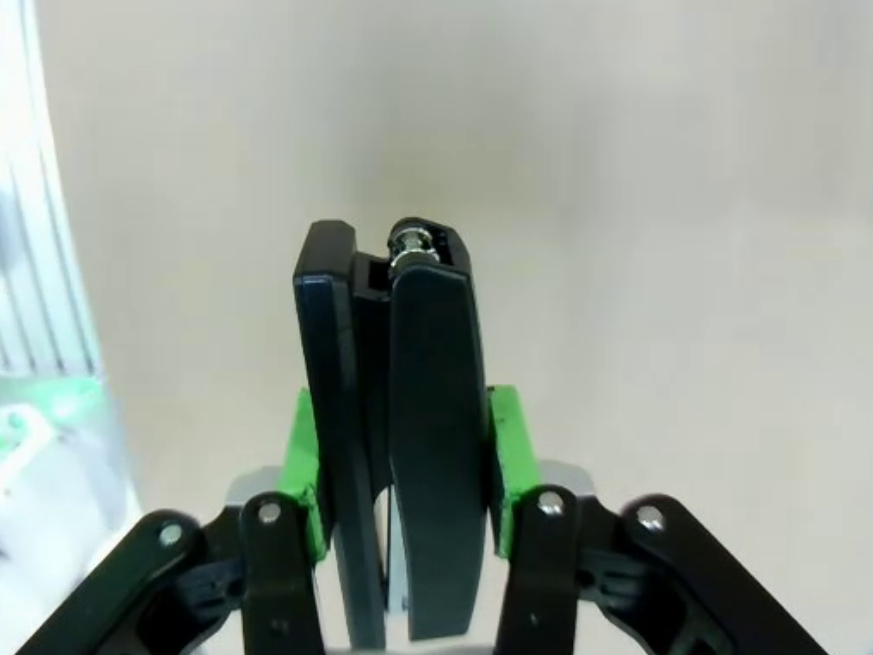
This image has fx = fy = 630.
Q1. Any idea how wide the black stapler is in inches?
A1. 1.3

